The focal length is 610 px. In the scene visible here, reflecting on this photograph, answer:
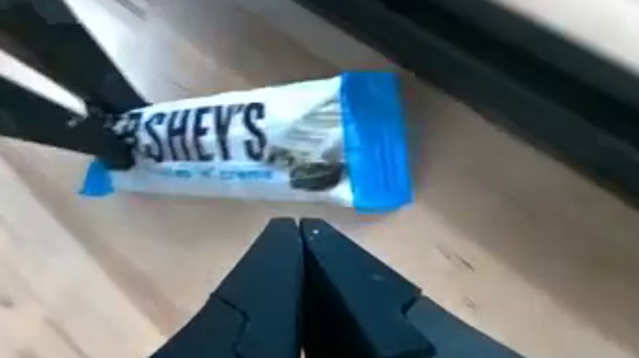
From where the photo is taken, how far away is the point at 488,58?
0.13 meters

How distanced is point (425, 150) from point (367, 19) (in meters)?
0.03

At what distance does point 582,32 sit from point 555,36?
0.02 meters

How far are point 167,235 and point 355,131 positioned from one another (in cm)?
6.8

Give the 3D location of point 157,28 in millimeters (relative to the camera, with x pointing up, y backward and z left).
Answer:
(45, -177, 49)

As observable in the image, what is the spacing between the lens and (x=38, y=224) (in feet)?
0.61

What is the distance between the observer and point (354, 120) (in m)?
0.13

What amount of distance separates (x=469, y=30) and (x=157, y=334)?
0.372 ft

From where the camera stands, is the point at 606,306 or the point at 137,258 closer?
the point at 606,306

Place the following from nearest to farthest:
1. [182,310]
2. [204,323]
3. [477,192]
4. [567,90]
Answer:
[204,323] → [567,90] → [477,192] → [182,310]

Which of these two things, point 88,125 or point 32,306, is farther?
point 32,306

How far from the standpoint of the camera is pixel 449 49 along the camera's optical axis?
13.0cm

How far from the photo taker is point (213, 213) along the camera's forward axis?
0.541 feet

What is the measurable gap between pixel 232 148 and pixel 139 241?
5.4cm

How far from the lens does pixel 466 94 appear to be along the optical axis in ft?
0.44

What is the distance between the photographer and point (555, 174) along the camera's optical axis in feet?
0.45

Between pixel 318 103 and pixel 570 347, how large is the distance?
7.3cm

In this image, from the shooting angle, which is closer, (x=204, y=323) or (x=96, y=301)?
(x=204, y=323)

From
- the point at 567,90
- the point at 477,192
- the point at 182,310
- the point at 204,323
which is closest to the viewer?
the point at 204,323

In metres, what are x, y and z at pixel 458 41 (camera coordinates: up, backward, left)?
(0.029, -0.129, -0.029)

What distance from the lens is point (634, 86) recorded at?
0.387 ft

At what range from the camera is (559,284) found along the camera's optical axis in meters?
0.14

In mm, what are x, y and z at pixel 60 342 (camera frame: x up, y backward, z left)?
(-50, -179, 79)
